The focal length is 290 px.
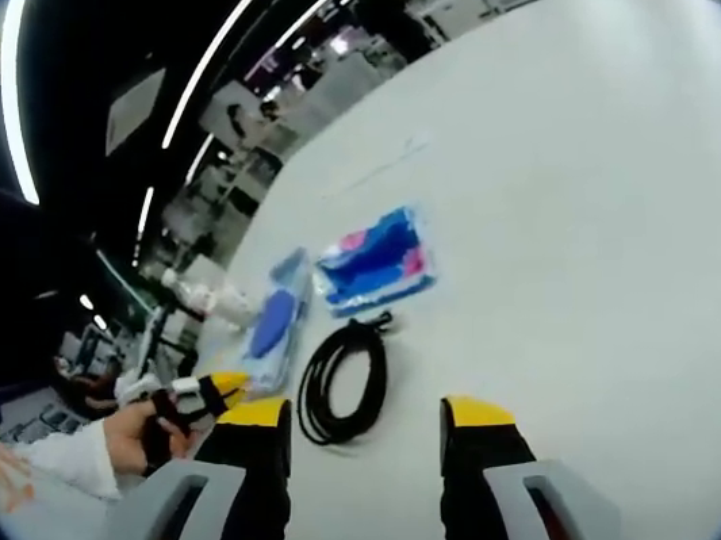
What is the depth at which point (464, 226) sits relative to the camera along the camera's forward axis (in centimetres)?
24.6

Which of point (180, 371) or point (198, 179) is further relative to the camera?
point (198, 179)

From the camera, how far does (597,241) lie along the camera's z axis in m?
0.145

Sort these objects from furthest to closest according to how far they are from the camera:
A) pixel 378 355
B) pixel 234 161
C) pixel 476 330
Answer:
pixel 234 161 > pixel 378 355 > pixel 476 330

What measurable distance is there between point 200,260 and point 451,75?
6.983 ft

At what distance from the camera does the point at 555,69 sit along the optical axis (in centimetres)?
25.2

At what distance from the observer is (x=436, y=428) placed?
16.5cm

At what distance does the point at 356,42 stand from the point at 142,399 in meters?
3.594

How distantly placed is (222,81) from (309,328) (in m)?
4.416

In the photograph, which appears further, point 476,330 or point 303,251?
point 303,251

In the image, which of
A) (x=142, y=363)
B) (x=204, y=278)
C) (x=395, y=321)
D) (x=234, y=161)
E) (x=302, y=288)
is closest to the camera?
(x=395, y=321)

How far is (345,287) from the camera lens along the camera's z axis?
31.1 centimetres

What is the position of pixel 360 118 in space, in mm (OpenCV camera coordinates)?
(1, -422, 720)

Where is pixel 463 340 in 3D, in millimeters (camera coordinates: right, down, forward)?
(73, 50, 189)

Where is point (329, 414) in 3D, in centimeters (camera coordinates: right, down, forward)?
(-2.7, 12.8, 22.9)

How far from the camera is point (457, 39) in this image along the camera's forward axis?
60.3 cm

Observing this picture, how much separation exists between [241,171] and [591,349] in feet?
14.513

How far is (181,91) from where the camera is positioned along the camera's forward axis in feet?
9.839

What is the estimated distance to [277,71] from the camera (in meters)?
2.874

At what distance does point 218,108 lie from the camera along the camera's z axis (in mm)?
3374

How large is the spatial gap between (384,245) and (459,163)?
0.450 feet

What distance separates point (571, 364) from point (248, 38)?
451.6cm

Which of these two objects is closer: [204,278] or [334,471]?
[334,471]
